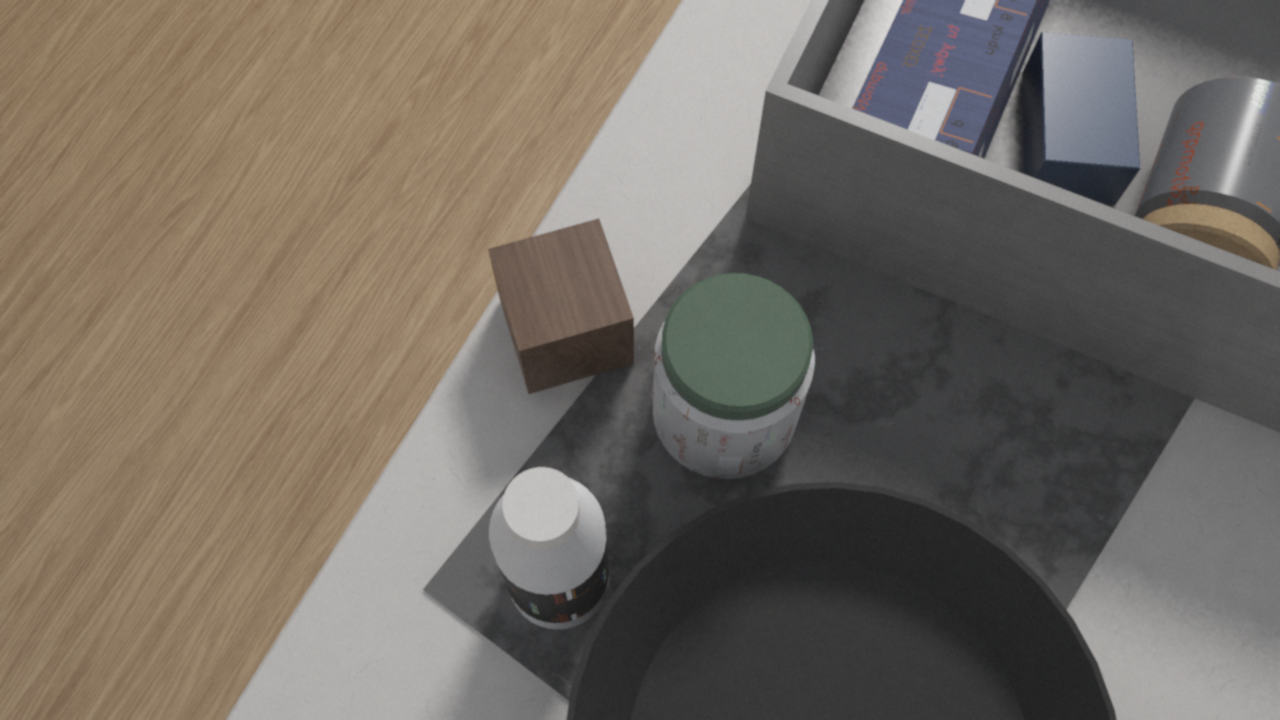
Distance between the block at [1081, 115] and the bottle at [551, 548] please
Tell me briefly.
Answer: Straight line: 0.37 meters.
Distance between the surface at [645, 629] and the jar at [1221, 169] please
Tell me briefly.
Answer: Straight line: 0.36 meters.
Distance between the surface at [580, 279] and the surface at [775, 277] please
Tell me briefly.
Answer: Straight line: 0.12 meters.
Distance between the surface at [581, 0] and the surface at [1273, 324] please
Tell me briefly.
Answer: Straight line: 1.33 meters.
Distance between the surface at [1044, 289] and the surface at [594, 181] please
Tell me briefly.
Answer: Straight line: 0.25 meters.
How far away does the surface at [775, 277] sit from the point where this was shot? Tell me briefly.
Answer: The camera is 0.69 meters from the surface at [775, 277].
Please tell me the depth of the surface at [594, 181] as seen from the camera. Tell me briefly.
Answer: About 0.71 meters.
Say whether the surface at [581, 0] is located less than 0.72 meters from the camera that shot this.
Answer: Nope.
